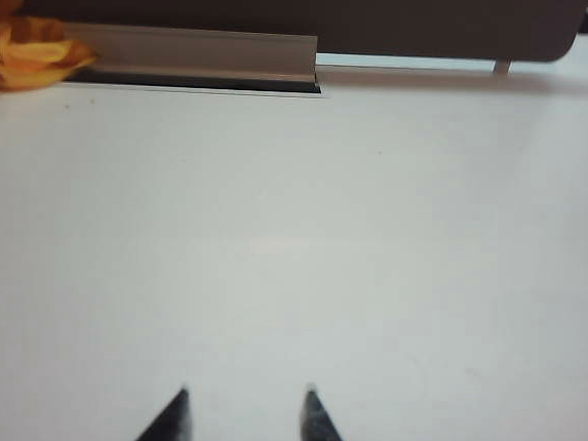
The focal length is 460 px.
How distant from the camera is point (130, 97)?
60.2 centimetres

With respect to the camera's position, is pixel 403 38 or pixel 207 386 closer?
pixel 207 386

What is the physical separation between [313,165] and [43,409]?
0.318 m

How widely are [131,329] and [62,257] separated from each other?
9.3 cm

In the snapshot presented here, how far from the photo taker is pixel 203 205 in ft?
1.312

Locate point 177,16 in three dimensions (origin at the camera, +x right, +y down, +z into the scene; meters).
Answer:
(-0.173, -0.302, 0.694)

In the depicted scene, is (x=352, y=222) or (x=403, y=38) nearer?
(x=352, y=222)

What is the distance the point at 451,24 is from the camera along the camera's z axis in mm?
727

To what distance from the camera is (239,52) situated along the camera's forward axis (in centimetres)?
70.5

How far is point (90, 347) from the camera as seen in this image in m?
0.270

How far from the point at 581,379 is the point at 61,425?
281 mm

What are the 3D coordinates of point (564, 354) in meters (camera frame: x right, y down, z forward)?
(0.163, 0.081, 0.282)

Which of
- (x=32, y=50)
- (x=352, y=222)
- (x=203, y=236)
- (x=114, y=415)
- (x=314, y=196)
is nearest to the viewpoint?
(x=114, y=415)

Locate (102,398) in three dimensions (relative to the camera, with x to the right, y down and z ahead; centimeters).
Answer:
(-10.0, 9.3, 24.3)

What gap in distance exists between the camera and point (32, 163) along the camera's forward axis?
44.4 cm

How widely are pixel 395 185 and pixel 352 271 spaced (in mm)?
142

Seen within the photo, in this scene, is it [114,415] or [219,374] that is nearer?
[114,415]

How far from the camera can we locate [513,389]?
25.9 centimetres

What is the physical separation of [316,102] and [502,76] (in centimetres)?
34.9

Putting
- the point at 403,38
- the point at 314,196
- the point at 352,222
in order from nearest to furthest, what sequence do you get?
the point at 352,222 < the point at 314,196 < the point at 403,38

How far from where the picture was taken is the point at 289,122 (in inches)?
22.22

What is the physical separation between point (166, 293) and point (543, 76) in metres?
0.745

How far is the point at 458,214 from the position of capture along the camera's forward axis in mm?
408
